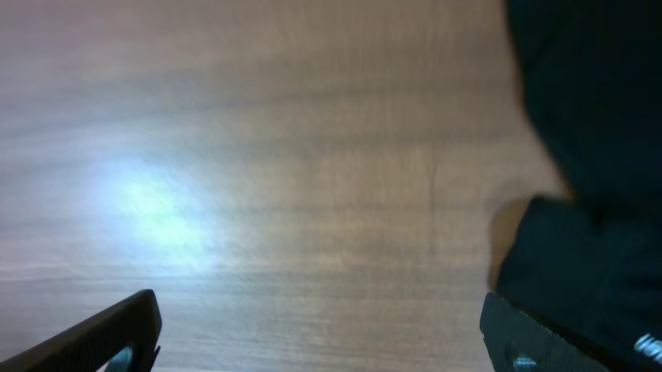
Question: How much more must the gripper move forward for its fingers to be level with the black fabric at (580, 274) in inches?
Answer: Approx. 5.1 in.

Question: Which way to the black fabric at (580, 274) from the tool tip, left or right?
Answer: Right.

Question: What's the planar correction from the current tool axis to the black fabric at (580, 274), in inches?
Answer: Right by 7.4 in, down by 3.7 in.

